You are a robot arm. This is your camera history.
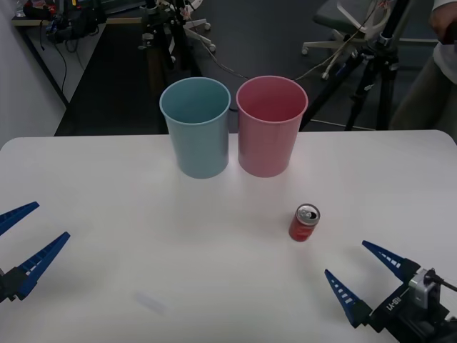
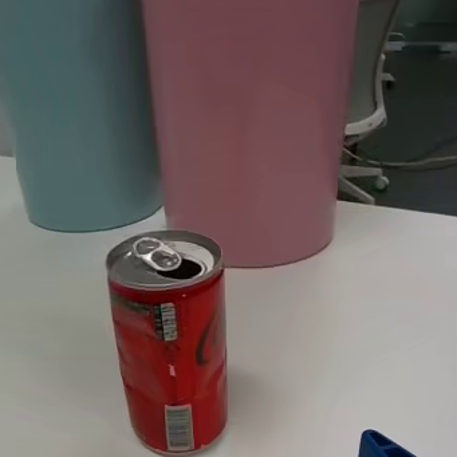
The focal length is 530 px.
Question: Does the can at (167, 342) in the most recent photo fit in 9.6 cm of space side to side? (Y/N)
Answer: Y

